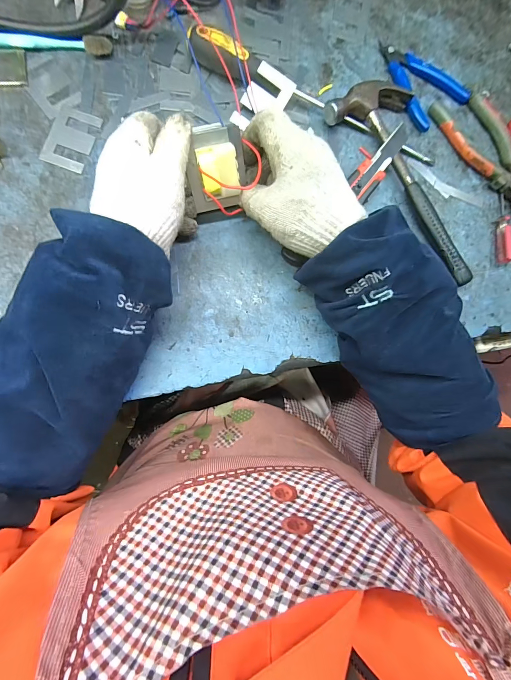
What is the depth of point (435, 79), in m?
0.375
